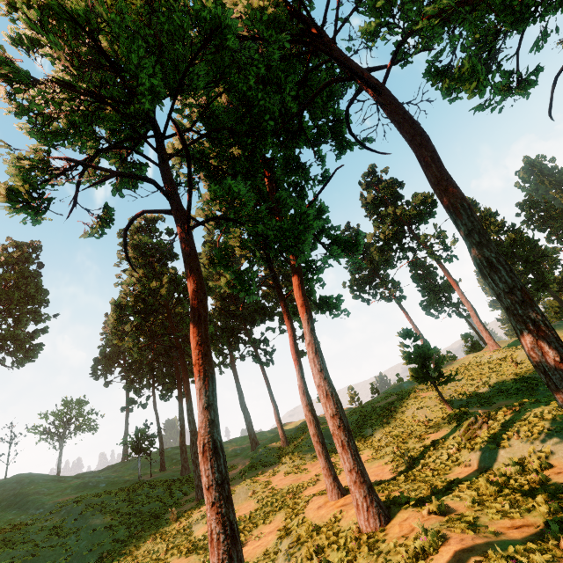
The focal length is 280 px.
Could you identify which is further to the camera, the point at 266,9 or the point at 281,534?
the point at 281,534

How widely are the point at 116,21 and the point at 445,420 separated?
77.2 feet

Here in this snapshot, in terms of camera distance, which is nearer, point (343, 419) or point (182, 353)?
point (343, 419)

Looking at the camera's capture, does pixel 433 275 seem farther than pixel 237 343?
Yes

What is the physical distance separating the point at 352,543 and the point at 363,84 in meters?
14.7

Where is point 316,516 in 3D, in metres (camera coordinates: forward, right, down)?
(11.97, 1.48, 10.01)

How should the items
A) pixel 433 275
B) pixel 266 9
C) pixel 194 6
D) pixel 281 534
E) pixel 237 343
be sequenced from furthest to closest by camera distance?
pixel 433 275, pixel 237 343, pixel 281 534, pixel 266 9, pixel 194 6

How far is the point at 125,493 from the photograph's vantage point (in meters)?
27.3

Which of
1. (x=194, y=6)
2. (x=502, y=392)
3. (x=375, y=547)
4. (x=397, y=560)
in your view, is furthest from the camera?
(x=502, y=392)

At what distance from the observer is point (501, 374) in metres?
23.1

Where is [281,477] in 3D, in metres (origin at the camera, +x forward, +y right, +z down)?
(20.80, 0.03, 14.46)

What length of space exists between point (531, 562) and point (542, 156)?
10159cm

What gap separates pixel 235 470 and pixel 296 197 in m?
28.9

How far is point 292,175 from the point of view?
1285 cm

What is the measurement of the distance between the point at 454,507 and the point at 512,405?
7671mm

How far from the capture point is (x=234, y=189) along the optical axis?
25.2ft

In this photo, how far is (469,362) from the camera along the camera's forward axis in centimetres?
3134

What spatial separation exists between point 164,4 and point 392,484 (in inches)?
746

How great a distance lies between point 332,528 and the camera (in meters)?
10.6

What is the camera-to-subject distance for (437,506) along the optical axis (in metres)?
8.84

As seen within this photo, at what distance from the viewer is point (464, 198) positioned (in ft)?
26.0

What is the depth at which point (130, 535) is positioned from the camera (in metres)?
21.0

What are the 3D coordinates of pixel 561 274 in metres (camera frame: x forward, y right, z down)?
(54.00, 53.75, -1.43)
